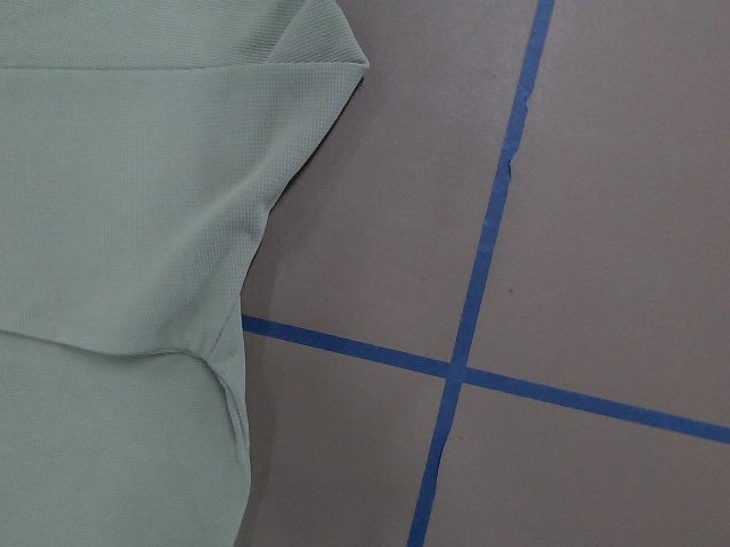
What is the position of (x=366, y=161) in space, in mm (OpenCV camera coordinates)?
(0, -69, 328)

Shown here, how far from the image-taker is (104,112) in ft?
1.069

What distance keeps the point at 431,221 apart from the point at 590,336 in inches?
4.76

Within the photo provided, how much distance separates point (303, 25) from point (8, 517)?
1.160 ft

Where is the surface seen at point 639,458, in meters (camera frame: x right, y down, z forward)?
(0.168, 0.116, 0.325)

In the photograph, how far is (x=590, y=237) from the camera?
0.326 metres

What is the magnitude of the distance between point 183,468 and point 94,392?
7.2 centimetres

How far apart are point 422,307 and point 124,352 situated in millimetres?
184

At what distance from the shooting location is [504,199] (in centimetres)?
32.6

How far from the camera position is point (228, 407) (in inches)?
12.78

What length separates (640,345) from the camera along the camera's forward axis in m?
0.326

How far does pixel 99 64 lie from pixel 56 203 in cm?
9.2

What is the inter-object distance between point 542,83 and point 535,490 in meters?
0.252

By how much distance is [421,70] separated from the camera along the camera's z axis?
12.93 inches

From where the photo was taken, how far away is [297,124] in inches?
12.82

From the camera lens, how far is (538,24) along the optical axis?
32.8 cm

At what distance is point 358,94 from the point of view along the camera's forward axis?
1.078 ft

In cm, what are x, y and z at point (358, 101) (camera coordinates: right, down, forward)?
(-0.5, -10.6, 32.9)
